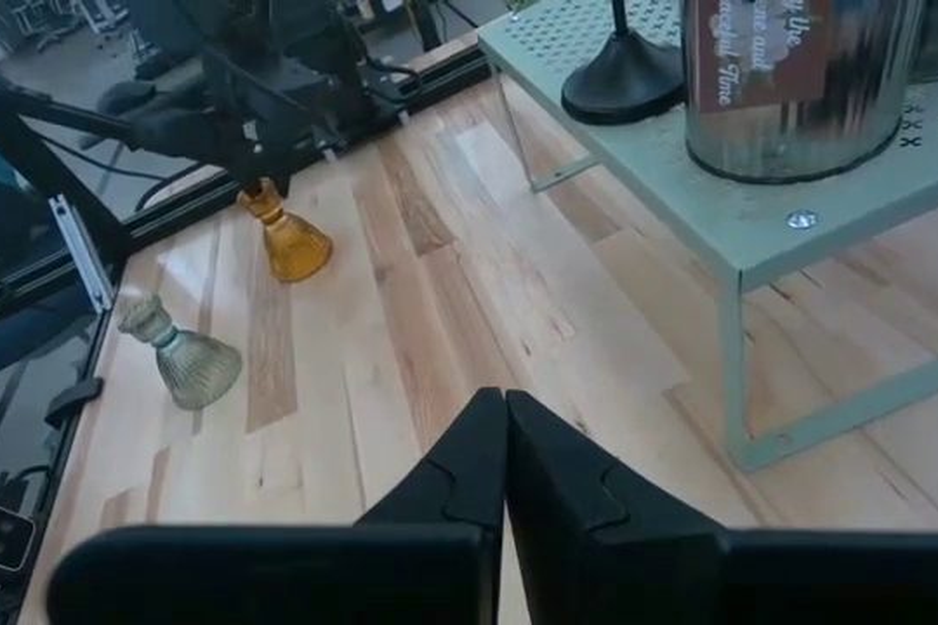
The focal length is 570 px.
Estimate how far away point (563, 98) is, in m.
0.30
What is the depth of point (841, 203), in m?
0.20
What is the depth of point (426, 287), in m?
0.48
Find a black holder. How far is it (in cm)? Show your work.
Location: (626, 87)
Opposite edges: (595, 58), (675, 104)
Apparent span = sqrt((675 - 595)**2 + (104 - 58)**2) = 92 px
True span ~ 4.7 cm
Depth = focal length * true span / apparent span = 570 * 4.7 / 92 = 29.1 cm
